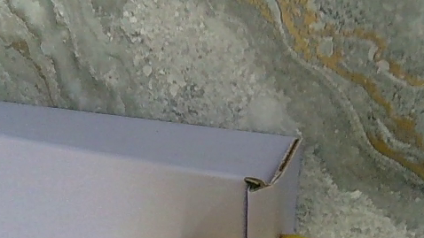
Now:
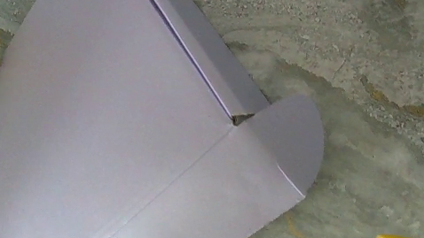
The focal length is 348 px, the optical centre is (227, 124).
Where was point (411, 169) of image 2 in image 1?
out of view
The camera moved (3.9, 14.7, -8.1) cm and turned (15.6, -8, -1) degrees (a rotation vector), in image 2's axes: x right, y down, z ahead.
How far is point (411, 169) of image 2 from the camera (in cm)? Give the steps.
In image 1: out of view, so can't triangulate
Depth by eye ≈ 14.2 cm
